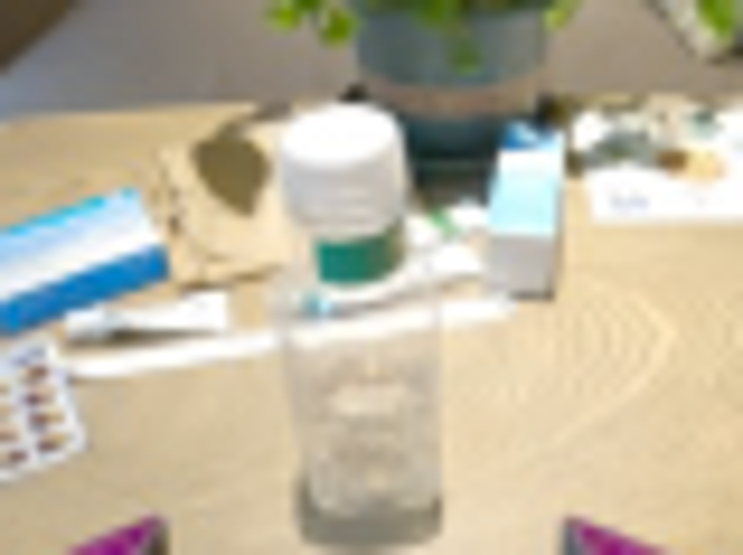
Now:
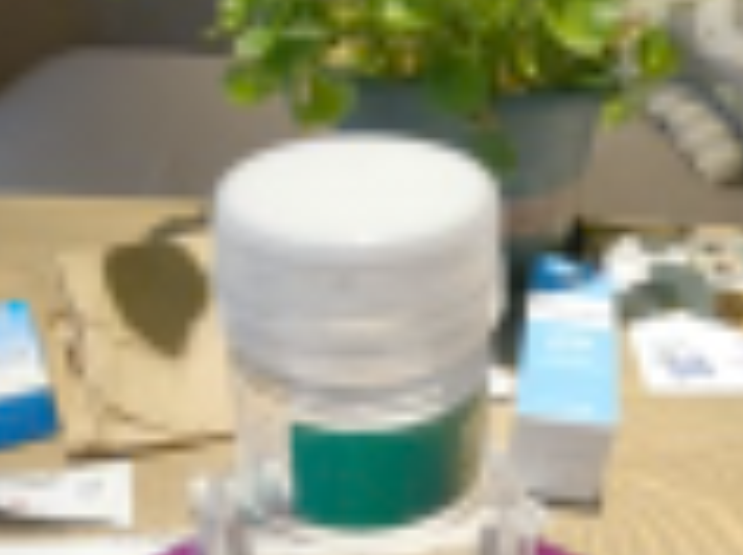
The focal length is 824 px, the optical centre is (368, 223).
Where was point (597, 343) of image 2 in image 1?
[547, 186]
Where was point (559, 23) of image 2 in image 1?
out of view
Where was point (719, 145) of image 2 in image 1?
[709, 25]
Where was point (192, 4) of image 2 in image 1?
out of view
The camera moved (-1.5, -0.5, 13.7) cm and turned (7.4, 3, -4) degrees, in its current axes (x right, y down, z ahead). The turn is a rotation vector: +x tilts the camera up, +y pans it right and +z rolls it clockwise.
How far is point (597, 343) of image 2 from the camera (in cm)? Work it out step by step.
Match in image 1: (547, 186)
Lens distortion: too large to triangulate
Depth ≈ 30.7 cm
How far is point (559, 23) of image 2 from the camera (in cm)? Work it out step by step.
Match in image 1: out of view, so can't triangulate
Depth ≈ 30.2 cm
